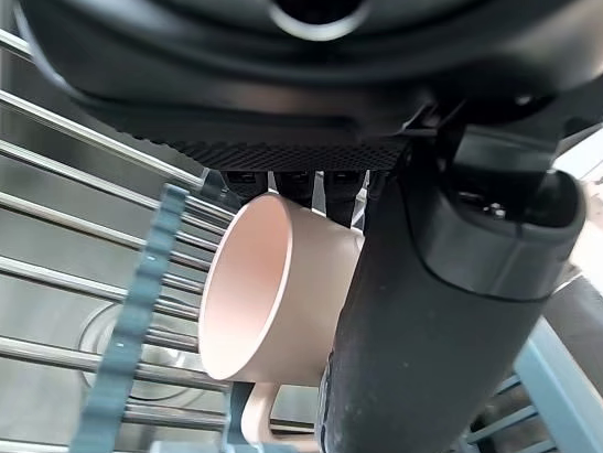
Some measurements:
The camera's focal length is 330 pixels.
sensor-to-surface at (385, 320) distance:
0.07 meters
range the surface at (351, 303) to the surface at (482, 367):
0.03 meters
the surface at (532, 20) camera range:
0.04 meters
the surface at (351, 303) observed depth:
0.08 meters
viewer distance to the surface at (539, 335):
0.19 meters
camera-to-surface at (449, 345) distance:
0.06 meters
the surface at (482, 367) z-depth:
0.07 meters
